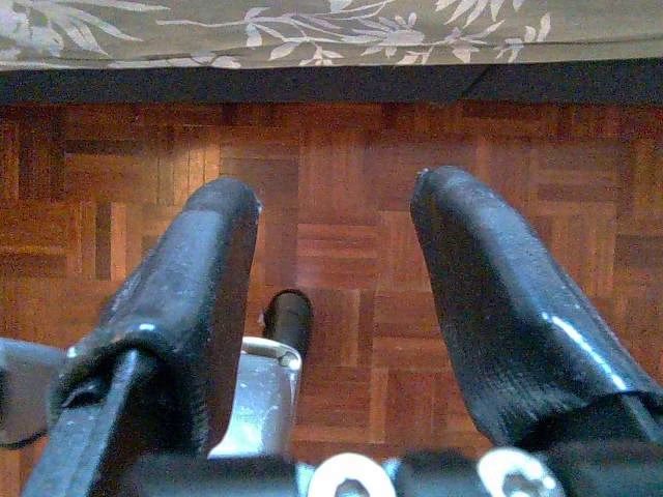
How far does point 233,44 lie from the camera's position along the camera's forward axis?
1.322 ft

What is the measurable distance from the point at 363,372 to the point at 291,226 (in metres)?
0.268

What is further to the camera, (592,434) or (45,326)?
(45,326)

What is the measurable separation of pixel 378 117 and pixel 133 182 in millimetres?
407

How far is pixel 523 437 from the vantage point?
6.2 cm

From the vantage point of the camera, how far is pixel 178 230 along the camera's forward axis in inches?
2.72

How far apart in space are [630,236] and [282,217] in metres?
0.565

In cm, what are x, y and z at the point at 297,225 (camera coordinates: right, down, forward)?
(-5.5, -2.9, 67.9)

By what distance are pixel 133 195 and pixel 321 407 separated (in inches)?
18.35

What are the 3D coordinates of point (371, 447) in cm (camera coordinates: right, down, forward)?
(6.7, 34.4, 70.1)

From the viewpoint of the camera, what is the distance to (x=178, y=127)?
0.667 m

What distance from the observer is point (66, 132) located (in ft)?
2.209

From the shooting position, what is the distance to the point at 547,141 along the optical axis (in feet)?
2.179

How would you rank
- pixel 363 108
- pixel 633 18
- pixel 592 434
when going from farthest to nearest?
pixel 363 108
pixel 633 18
pixel 592 434

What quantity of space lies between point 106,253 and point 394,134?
0.504 metres

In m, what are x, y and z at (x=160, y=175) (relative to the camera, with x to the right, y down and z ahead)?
(-0.276, -0.109, 0.672)

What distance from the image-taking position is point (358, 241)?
67.7 cm

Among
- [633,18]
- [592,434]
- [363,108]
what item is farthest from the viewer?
[363,108]

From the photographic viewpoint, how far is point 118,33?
0.380 metres

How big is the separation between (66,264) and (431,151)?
2.038 feet

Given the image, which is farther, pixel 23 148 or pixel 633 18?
pixel 23 148

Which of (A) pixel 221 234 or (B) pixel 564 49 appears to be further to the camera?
(B) pixel 564 49

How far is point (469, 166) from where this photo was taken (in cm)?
66.8
